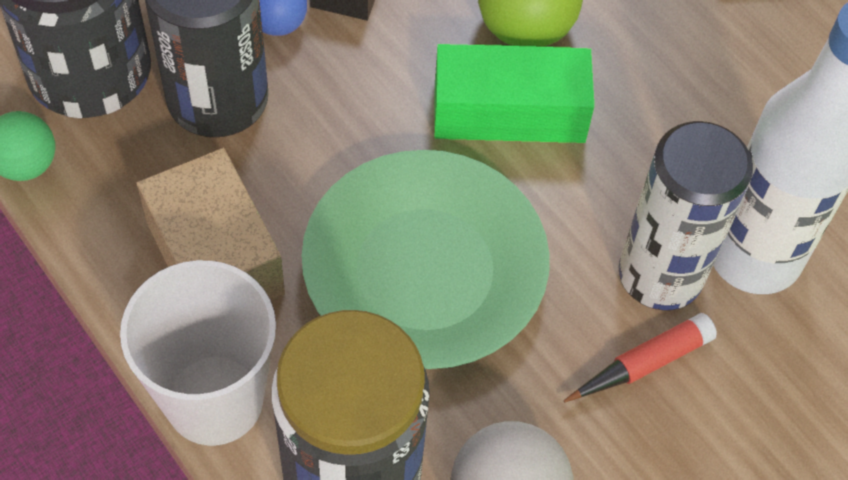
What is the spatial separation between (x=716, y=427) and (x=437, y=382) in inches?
6.46

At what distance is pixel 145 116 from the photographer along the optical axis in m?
0.94

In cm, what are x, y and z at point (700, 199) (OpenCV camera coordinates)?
(14.5, -2.1, 77.1)

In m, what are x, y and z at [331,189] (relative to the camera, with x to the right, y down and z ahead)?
(-0.056, -0.031, 0.894)

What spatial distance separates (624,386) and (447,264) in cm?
12.9

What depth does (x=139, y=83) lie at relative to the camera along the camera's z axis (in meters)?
0.94

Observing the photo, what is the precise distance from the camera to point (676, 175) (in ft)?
2.54

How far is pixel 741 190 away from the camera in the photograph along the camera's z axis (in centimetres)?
77.5

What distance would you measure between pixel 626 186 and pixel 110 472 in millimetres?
1044

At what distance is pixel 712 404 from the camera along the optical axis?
2.813 ft

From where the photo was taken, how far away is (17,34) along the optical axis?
870mm

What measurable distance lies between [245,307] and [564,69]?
0.862 feet

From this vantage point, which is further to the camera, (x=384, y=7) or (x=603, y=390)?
(x=384, y=7)

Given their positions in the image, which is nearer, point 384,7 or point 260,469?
point 260,469

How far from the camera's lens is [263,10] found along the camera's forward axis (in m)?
0.94

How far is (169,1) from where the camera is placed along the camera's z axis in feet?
2.73
